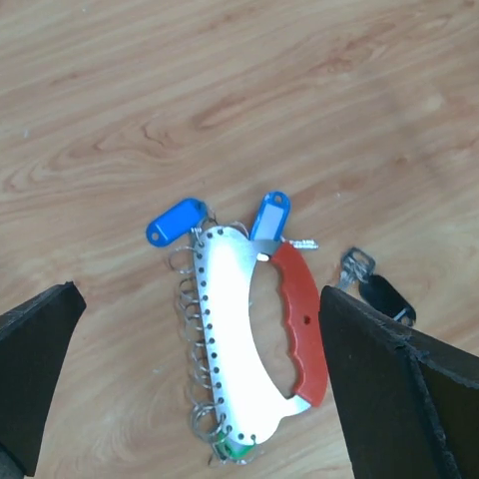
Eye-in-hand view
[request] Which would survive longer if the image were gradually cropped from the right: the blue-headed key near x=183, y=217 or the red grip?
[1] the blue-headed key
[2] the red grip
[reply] [1]
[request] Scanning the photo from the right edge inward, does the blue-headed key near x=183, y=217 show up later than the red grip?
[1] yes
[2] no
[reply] [1]
